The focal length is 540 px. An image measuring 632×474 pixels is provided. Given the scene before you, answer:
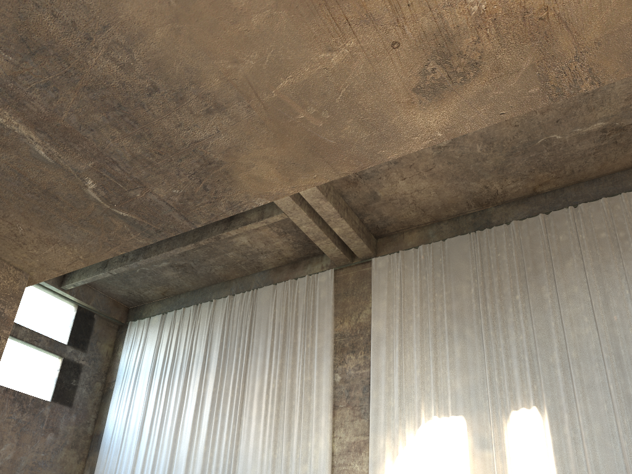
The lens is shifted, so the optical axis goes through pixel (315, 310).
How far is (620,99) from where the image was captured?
9791mm

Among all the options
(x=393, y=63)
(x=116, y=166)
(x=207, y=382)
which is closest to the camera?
(x=393, y=63)

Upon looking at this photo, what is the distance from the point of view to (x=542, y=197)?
39.7 ft

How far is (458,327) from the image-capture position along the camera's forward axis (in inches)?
457

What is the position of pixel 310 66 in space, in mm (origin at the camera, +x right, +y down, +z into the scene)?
(-30, -1384, 3085)

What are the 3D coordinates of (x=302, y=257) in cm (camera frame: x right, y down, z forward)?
(-37, -146, 1502)

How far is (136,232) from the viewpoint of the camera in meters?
4.65

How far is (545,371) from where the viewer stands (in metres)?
10.3

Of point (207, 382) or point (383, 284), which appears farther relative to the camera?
point (207, 382)

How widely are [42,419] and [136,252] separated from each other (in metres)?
5.43

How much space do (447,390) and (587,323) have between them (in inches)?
116

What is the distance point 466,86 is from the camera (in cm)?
315

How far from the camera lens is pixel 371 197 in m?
12.6

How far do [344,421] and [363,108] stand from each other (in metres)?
9.70

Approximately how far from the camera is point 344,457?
11890mm

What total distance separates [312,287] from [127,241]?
31.6 ft

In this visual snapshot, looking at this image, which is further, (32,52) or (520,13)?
(32,52)

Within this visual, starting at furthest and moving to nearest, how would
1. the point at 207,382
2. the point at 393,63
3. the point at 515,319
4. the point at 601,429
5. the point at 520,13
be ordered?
the point at 207,382
the point at 515,319
the point at 601,429
the point at 393,63
the point at 520,13

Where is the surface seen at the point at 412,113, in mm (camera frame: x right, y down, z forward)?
(596, -1212, 3347)

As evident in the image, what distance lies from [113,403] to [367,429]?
857 centimetres

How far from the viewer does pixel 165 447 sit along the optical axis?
47.7 ft

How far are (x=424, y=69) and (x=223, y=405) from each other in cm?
1205

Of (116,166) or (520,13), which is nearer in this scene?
(520,13)
